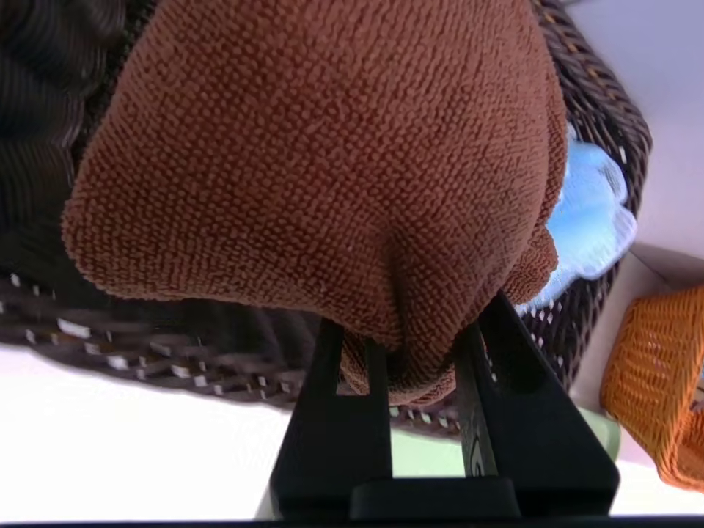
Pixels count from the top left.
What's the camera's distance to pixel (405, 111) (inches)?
Approximately 3.1 in
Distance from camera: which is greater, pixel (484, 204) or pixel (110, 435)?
Pixel (110, 435)
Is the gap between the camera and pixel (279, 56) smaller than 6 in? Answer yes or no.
Yes
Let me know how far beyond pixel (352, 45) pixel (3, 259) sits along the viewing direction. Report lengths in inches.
Approximately 2.1 in
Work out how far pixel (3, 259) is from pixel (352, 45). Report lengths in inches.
Approximately 4.3 in
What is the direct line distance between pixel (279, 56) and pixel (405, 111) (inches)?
Approximately 0.8 in
